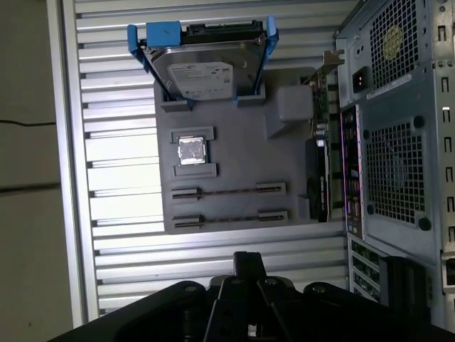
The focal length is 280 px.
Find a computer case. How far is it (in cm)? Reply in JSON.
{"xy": [398, 164], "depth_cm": 25.4}
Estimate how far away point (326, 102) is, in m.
0.293
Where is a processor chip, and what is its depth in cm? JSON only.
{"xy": [190, 151], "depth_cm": 35.6}
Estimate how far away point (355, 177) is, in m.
0.335
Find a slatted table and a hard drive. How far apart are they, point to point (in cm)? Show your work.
Slatted table: pixel (114, 236), depth ≈ 37.6 cm
Hard drive: pixel (202, 71), depth ≈ 26.7 cm
Gap in the image plane ≈ 22.2 cm
Depth gap = 37.6 − 26.7 = 10.9 cm
Distance = √(gap in the image plane² + depth gap²) = √(22.2² + 10.9²) = 24.7 cm
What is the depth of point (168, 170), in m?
0.365
